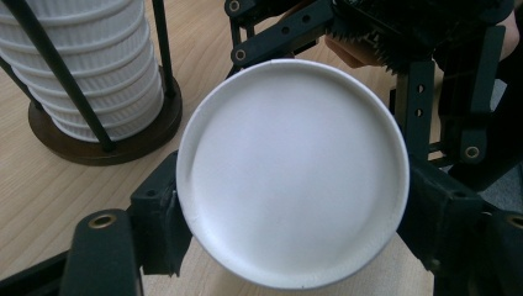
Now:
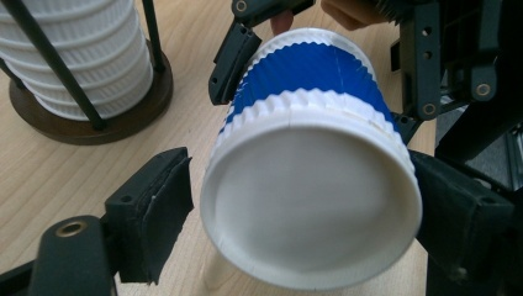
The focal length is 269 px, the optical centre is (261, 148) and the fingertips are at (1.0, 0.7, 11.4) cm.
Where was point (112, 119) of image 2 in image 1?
[122, 141]
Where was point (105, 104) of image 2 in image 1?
[116, 127]
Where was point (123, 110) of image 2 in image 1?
[133, 133]
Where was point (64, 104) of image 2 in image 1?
[77, 126]
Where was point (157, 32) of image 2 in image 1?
[169, 60]
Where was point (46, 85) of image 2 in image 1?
[62, 109]
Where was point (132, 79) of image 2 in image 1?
[143, 104]
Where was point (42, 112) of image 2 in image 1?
[56, 133]
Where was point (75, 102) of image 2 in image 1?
[87, 124]
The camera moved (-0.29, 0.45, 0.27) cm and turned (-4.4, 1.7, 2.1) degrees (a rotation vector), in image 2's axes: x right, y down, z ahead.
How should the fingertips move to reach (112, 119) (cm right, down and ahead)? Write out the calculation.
In image 1: (122, 141)
Lens distortion: small
Without the rotation = (122, 141) rotated by (4.4, -1.7, -2.1) degrees = (111, 125)
Shift in y = 125 - 119 = 6 px, too small to triangulate
Depth ≈ 18.3 cm
Right of the camera = (x - centre x) × depth / focal length = (112 - 261) × 18.3 / 269 = -10.1 cm
Down from the camera = (y - centre y) × depth / focal length = (119 - 148) × 18.3 / 269 = -2.0 cm
From the fingertips = (right, down, depth) - fingertips = (-10.1, -2.0, 18.3) - (1.0, 0.7, 11.4) = (-11.1, -2.7, 6.9) cm
If I closed now, would that point be between the fingertips? no
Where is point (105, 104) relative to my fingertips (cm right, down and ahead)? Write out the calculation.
In image 1: (116, 127)
Lens distortion: small
Without the rotation = (116, 127) rotated by (4.4, -1.7, -2.1) degrees = (103, 111)
Shift in y = 111 - 104 = 7 px, too small to triangulate
Depth ≈ 17.1 cm
Right of the camera ≈ -10.1 cm
Down from the camera ≈ -2.8 cm
From the fingertips = (right, down, depth) - fingertips = (-10.1, -2.8, 17.1) - (1.0, 0.7, 11.4) = (-11.1, -3.5, 5.7) cm
If I closed now, would that point be between the fingertips? no
